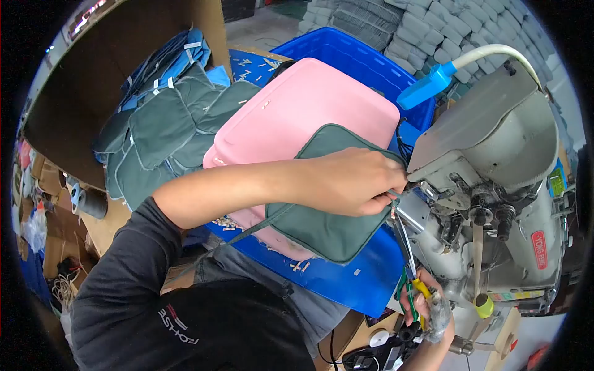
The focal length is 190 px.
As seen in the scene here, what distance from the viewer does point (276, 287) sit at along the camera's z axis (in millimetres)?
435

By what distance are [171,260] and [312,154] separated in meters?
0.27

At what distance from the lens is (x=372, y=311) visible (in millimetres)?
360

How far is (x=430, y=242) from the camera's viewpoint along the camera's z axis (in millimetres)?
267

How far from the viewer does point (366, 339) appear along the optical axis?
0.56m

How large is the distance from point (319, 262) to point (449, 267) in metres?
0.28

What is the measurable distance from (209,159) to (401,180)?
0.30 metres

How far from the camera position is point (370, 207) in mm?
220

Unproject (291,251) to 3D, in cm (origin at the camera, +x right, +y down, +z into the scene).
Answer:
(-2.0, 10.8, 33.8)

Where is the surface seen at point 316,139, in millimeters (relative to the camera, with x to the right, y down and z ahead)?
(22, -87, 299)

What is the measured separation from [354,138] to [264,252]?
285 millimetres

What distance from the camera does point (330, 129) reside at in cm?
31.1

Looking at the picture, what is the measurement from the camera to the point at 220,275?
0.41m

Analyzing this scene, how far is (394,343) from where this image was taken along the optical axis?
1.745ft

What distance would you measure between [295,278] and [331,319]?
226mm

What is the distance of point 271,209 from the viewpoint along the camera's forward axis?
0.927 ft

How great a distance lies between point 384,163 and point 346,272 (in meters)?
0.28

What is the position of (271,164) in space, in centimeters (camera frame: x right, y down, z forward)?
(-3.4, -3.1, 20.6)
